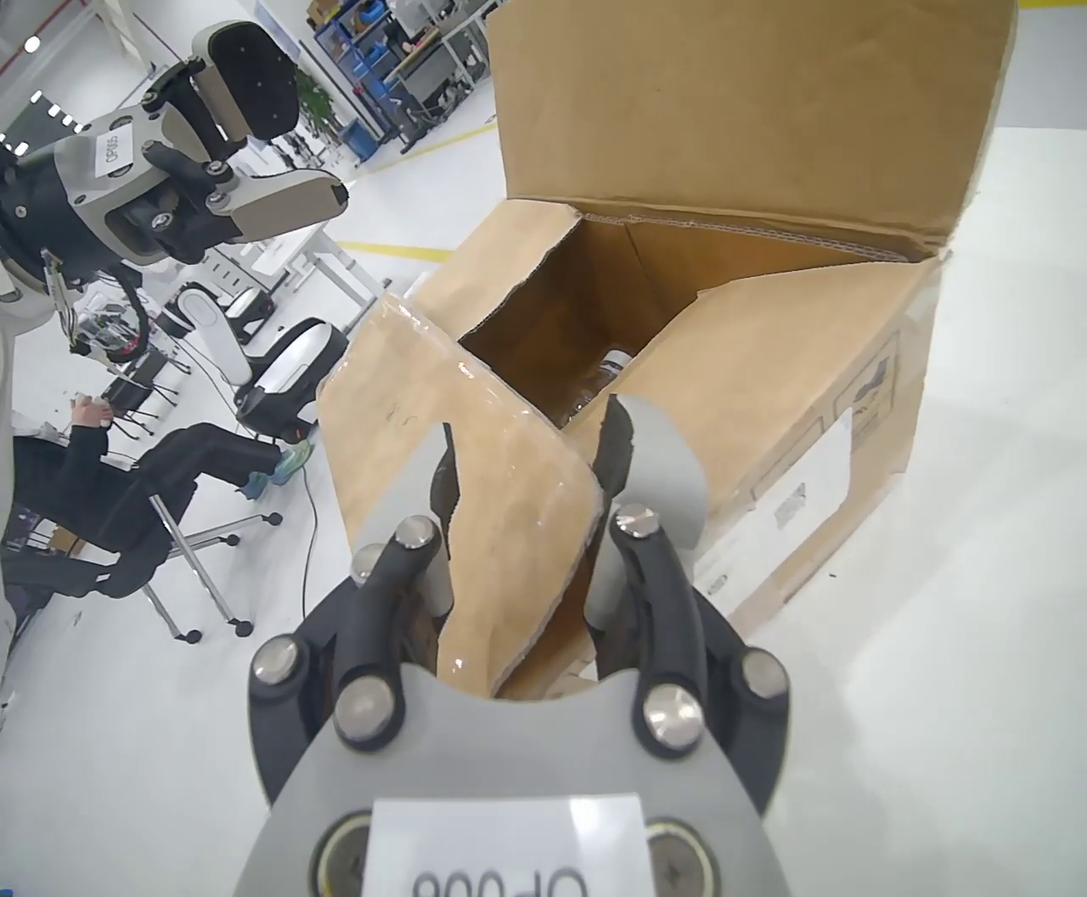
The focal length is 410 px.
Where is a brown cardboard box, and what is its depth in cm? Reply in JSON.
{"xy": [741, 188], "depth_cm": 17.3}
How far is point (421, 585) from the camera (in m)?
0.08
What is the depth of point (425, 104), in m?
4.53
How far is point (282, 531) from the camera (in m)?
1.84
